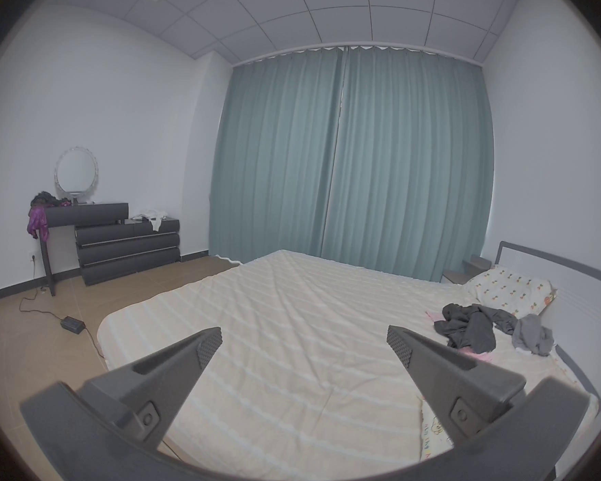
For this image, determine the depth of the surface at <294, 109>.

Roughly 1.721 m

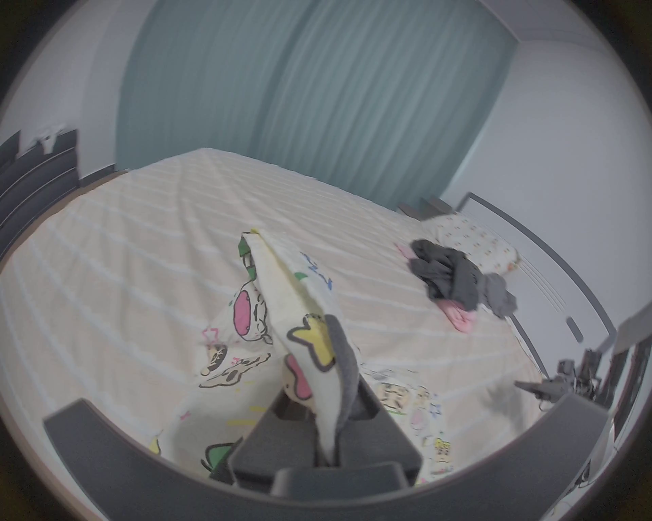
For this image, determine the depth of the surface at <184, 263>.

Roughly 0.265 m

